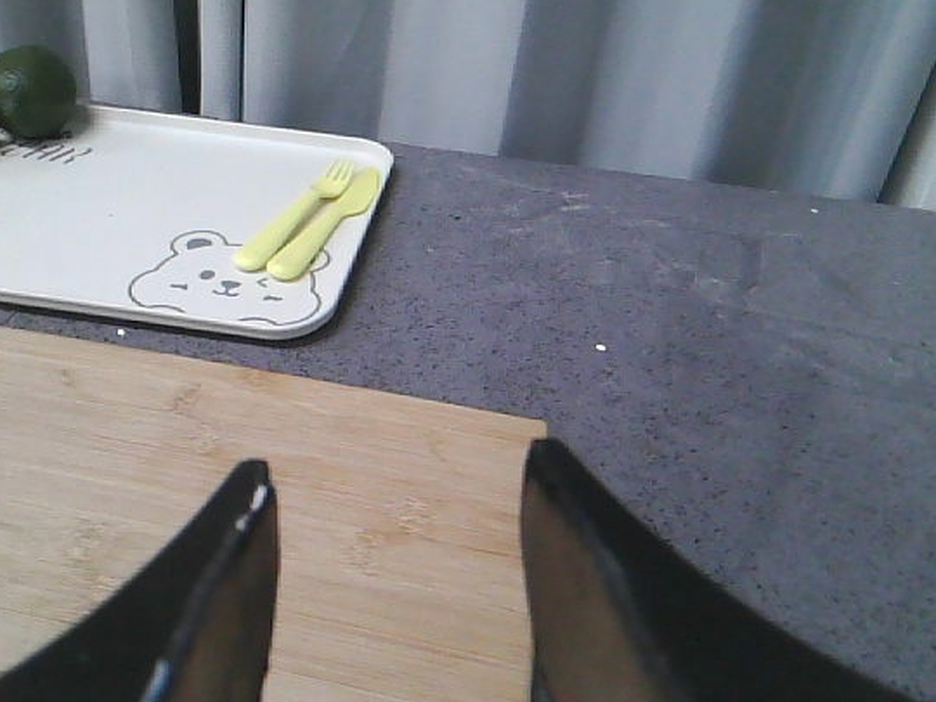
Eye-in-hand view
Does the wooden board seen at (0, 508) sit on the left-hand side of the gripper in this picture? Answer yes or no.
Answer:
yes
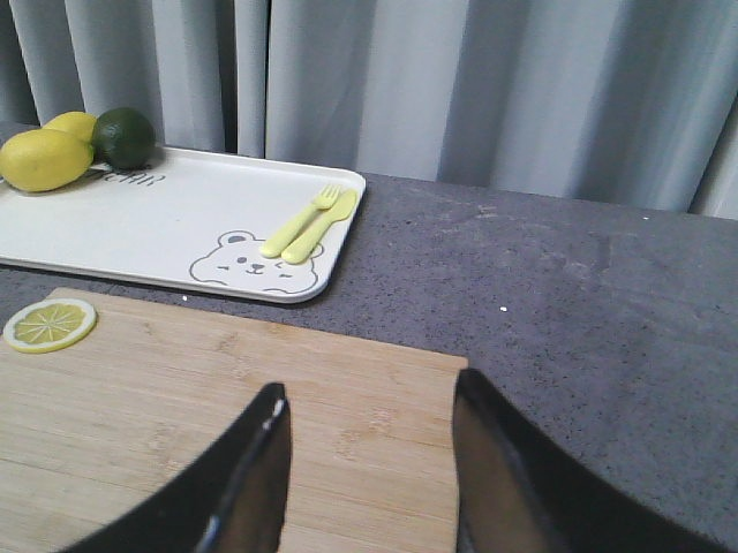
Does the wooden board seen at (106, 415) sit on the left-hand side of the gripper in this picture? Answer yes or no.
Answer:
yes
